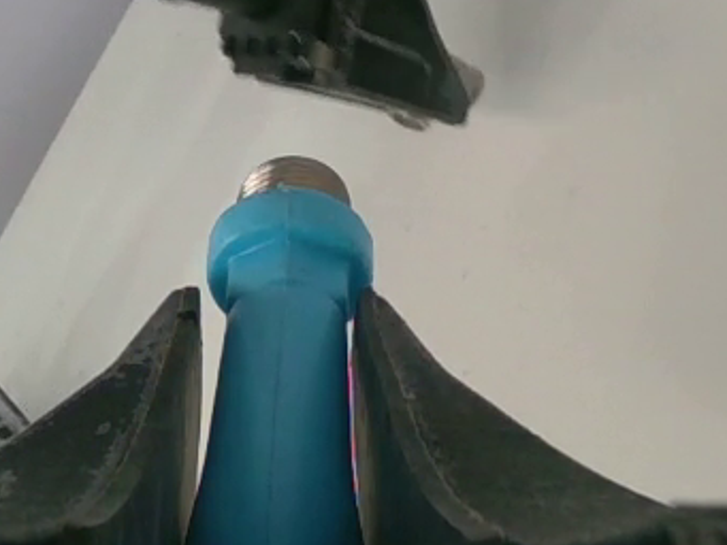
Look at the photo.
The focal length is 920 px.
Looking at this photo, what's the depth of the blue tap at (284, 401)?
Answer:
About 12.0 cm
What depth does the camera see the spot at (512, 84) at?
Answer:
About 45.9 cm
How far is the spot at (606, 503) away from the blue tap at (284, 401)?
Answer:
About 5.4 cm
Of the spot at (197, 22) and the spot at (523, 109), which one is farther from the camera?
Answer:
The spot at (197, 22)
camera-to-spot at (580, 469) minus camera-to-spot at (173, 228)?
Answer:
About -52.3 cm
